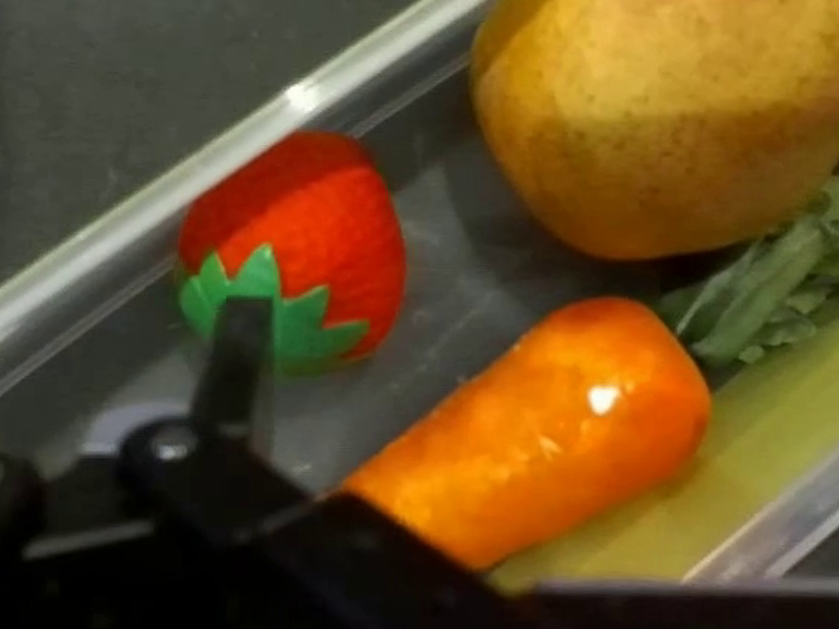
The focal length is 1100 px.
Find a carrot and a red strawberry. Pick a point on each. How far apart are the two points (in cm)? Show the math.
Carrot: at (573, 426), depth ≈ 20.4 cm
Red strawberry: at (292, 235), depth ≈ 19.0 cm
Difference in the image plane ≈ 6.2 cm
Depth difference = 20.4 - 19.0 = 1.4 cm
Distance = √(difference in the image plane² + depth difference²) = √(6.2² + 1.4²) = 6.4 cm
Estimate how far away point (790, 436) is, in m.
0.21
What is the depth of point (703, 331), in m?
0.23
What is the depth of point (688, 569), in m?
0.19
